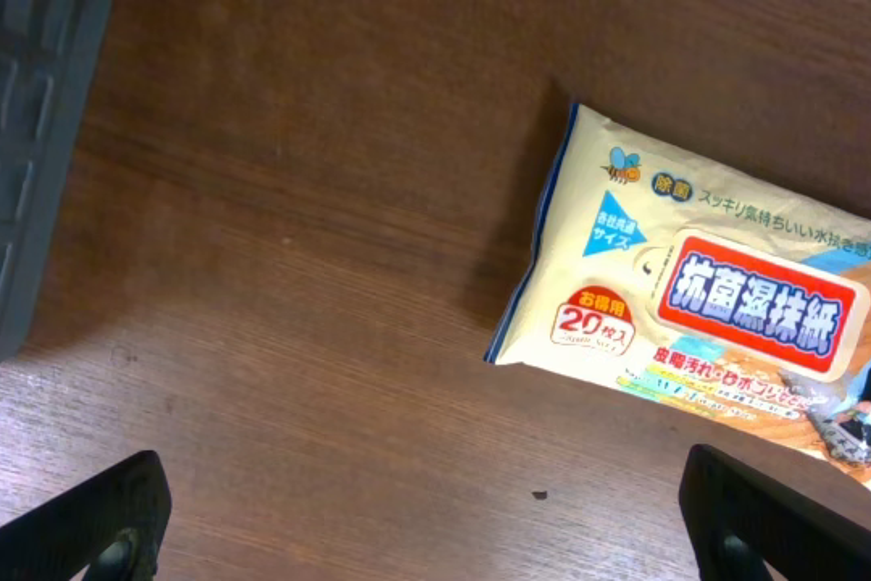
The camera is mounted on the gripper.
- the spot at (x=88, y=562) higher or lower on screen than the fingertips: lower
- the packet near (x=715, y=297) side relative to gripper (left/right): right
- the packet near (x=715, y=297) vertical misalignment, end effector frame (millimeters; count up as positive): -42
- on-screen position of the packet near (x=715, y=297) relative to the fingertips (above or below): above
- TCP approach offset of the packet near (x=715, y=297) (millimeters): 157
